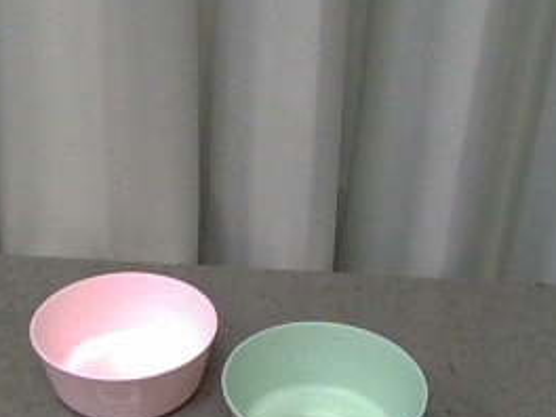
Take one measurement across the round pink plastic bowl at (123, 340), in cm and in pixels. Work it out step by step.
True size: about 11.2 cm
Edges: (34, 347), (209, 347)
Apparent size = 209 - 34 = 175 px
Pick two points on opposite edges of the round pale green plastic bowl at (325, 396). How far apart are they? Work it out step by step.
True size: about 11.3 cm
Edges: (230, 408), (424, 408)
Apparent size = 424 - 230 = 194 px
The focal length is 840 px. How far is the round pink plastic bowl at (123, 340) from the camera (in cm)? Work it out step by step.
Distance from the camera = focal length * true size / apparent size = 840 * 11.2 / 175 = 53.8 cm
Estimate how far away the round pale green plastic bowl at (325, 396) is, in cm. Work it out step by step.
Distance from the camera = focal length * true size / apparent size = 840 * 11.3 / 194 = 48.9 cm
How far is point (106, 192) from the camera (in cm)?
67.1
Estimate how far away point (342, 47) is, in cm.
60.1
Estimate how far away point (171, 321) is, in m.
0.59
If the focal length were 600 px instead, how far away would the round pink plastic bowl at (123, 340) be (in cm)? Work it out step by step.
Distance from the camera = focal length * true size / apparent size = 600 * 11.2 / 175 = 38.4 cm
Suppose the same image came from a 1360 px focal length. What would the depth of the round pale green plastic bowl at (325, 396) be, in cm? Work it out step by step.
Distance from the camera = focal length * true size / apparent size = 1360 * 11.3 / 194 = 79.2 cm
